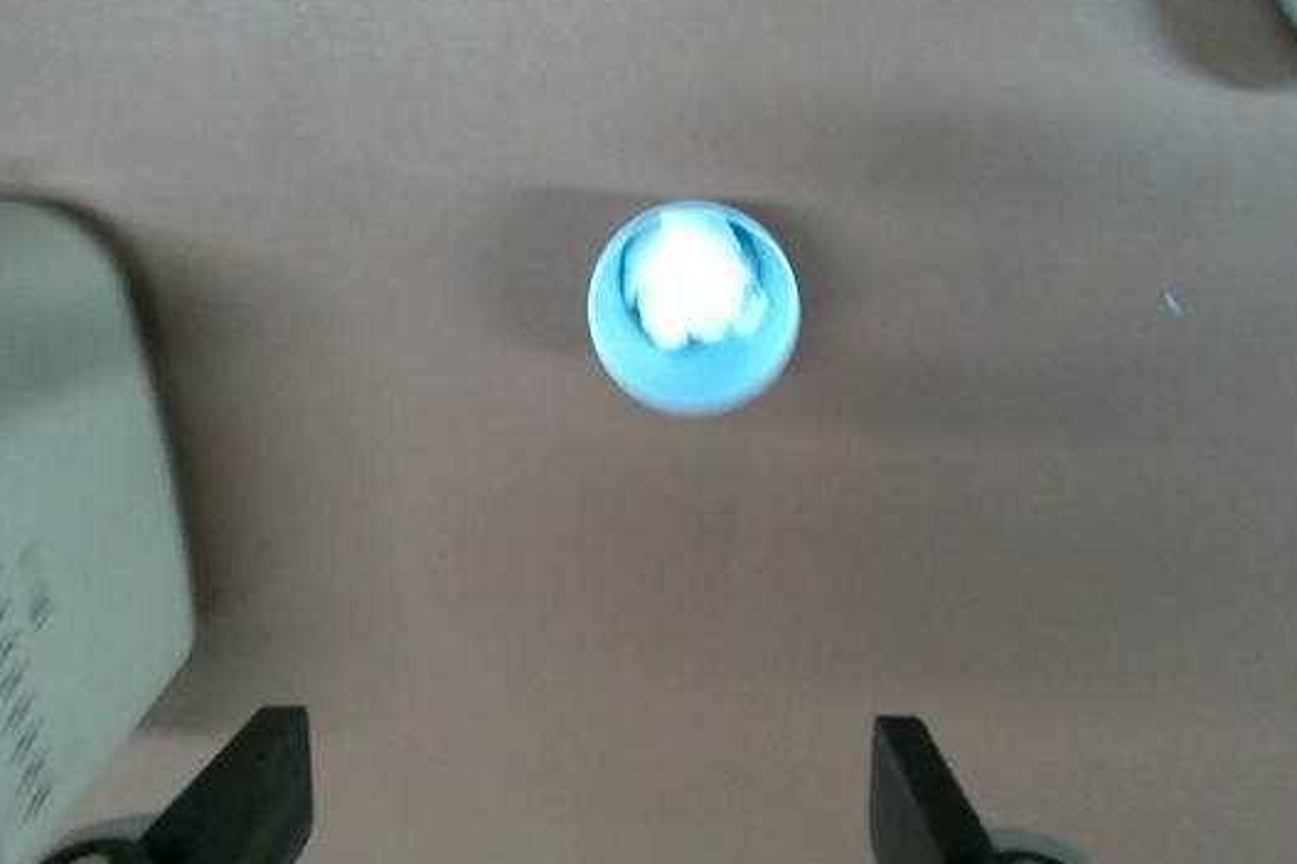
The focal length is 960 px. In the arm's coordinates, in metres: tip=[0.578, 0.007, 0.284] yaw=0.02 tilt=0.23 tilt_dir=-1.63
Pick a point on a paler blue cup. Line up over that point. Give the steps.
Paler blue cup: at (702, 377)
Going straight down, the gripper lands at: (636, 378)
Offset right in the image ≈ 0.027 m
Offset up in the image ≈ -0.001 m
Image right, in the arm's axes = (cos(yaw), sin(yaw)) = (cos(0.02), sin(0.02)) = (1.000, 0.020)
Image up, in the arm's axes = (-sin(yaw), cos(yaw)) = (-0.020, 1.000)
Move = offset right × image right + offset up × image up = 0.027 × (1.000, 0.020) + (-0.001) × (-0.020, 1.000) = (0.027, 0.000) m
Target = tip + move = (0.578, 0.007) + (0.027, 0.000) = (0.605, 0.007) m
Distance to move = √(0.027² + 0.000²) = 0.027 m
Already lined up (within 0.02 m)? 0.027 ≥ 0.02, so no
